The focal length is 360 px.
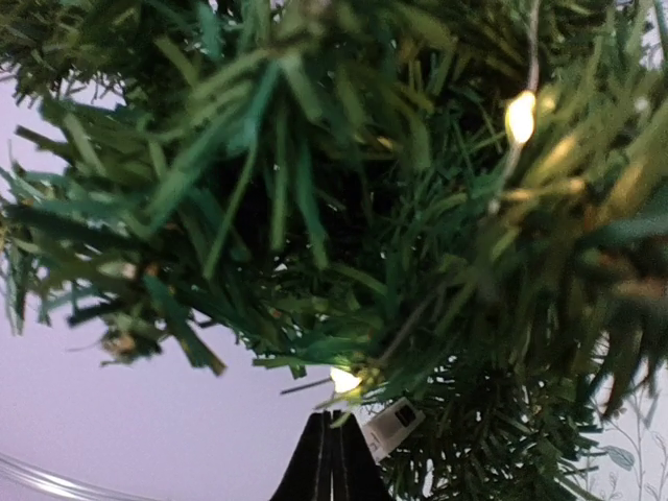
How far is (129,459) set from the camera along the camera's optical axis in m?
0.463

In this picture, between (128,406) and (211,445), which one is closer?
(128,406)

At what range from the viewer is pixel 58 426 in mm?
421

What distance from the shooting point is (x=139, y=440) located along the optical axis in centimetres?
46.9

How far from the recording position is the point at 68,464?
42.3cm

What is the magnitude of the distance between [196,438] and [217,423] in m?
0.049

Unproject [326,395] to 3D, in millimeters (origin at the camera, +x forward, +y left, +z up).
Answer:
(574, 8, -255)

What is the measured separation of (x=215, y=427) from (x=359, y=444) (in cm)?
54.3

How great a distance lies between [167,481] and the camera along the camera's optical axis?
0.484m

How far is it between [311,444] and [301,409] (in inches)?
21.29

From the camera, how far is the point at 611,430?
7.15 inches

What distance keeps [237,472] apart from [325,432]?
592 mm

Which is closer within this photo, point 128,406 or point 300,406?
point 128,406

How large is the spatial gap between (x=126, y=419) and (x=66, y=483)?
0.207 m

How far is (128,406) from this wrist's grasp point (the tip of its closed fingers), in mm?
531

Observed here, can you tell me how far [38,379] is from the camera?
0.410 meters

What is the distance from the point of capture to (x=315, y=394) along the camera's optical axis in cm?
56.8

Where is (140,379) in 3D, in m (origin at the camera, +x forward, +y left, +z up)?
(0.472, 0.295, -0.207)

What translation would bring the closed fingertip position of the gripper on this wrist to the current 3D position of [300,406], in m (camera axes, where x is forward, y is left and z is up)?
(0.466, 0.052, -0.220)

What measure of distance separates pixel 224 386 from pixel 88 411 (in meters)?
0.242

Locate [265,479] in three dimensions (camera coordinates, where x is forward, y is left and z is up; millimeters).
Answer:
(544, 118, -424)

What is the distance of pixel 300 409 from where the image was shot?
22.06 inches
